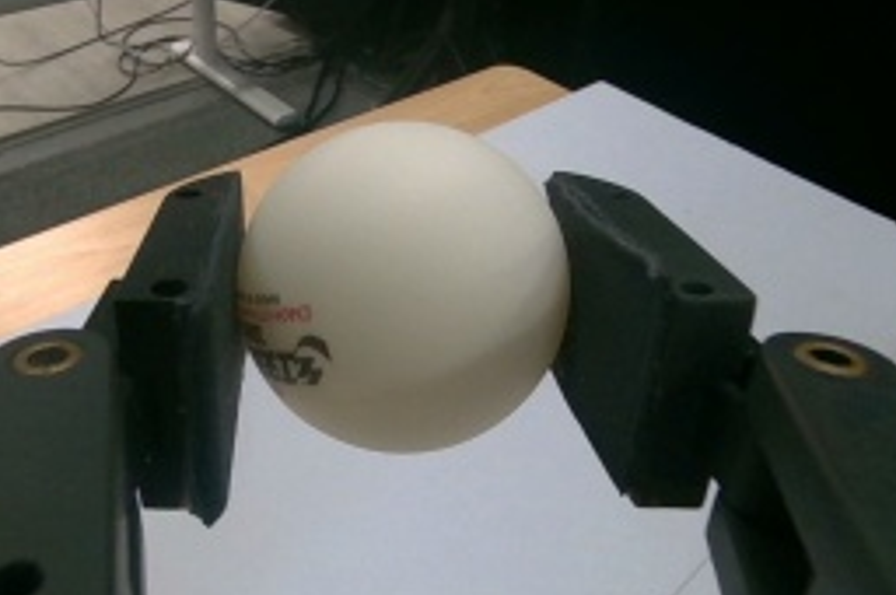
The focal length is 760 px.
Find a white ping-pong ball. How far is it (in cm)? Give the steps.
Position in the image: (404, 257)
Edges: (404, 124), (404, 449)
Apparent size = 449 - 124 = 325 px
Physical size ~ 4.5 cm
Depth = focal length * physical size / apparent size = 760 * 4.5 / 325 = 10.5 cm
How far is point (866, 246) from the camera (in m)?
0.504
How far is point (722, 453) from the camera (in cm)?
8.4
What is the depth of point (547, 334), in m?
0.102
